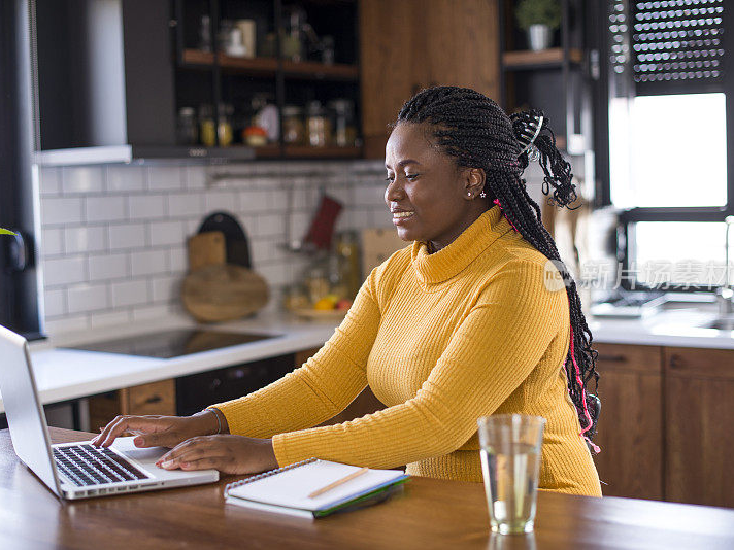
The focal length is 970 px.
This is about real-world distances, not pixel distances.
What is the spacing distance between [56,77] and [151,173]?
55 cm

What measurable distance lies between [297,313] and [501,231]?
2.26m

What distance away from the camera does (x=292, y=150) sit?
3.97 m

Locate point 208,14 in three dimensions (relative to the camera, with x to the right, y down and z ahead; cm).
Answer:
(-65, -106, 393)

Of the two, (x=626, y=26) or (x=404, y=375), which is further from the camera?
(x=626, y=26)

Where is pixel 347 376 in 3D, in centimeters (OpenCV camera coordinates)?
(-4, 22, 208)

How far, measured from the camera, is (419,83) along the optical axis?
4.10 m

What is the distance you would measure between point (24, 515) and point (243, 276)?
2.61m

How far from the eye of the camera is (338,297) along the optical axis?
4292mm

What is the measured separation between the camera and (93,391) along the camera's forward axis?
276cm

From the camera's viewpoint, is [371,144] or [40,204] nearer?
[40,204]

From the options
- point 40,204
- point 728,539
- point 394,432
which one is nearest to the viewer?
point 728,539

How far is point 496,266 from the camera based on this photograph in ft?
6.02

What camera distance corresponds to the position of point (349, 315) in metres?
2.15

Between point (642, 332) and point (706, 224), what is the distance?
0.88 metres

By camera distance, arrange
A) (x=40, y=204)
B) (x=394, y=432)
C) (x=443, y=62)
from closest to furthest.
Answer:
(x=394, y=432) → (x=40, y=204) → (x=443, y=62)

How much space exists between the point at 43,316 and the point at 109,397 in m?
0.66

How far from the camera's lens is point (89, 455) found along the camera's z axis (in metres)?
1.74

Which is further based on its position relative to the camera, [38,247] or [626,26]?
[626,26]

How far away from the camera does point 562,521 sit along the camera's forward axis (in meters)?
1.37

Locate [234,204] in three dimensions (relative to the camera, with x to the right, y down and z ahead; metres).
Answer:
(-0.57, -0.30, 4.14)

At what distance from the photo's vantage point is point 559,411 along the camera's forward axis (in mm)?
1826

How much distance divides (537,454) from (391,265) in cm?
88
